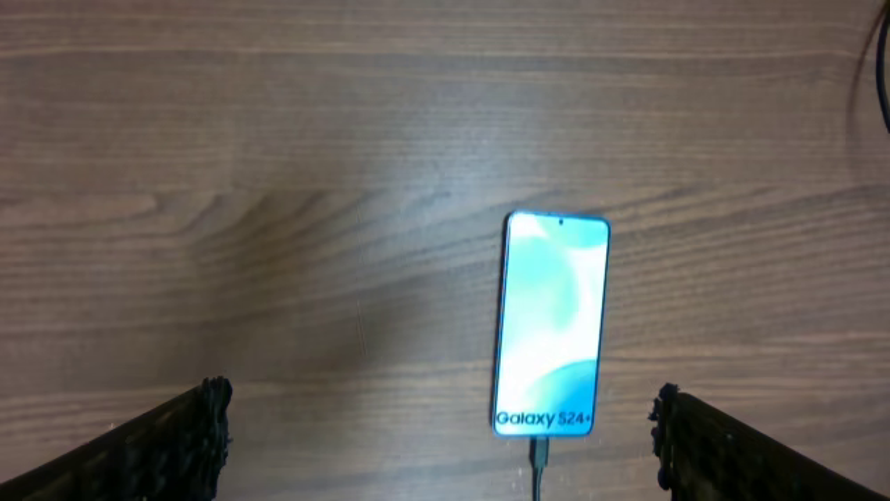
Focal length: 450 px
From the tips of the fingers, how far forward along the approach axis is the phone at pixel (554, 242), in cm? 21.3
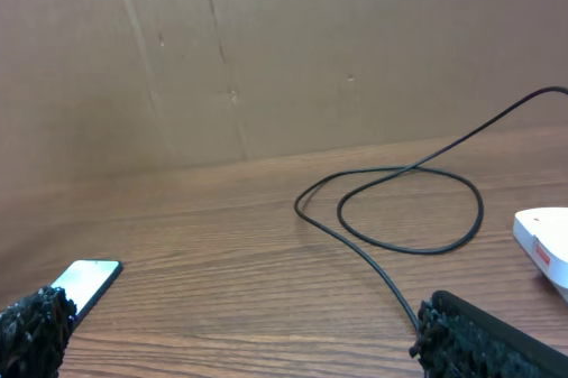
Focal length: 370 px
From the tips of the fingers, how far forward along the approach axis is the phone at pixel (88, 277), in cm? 26.2
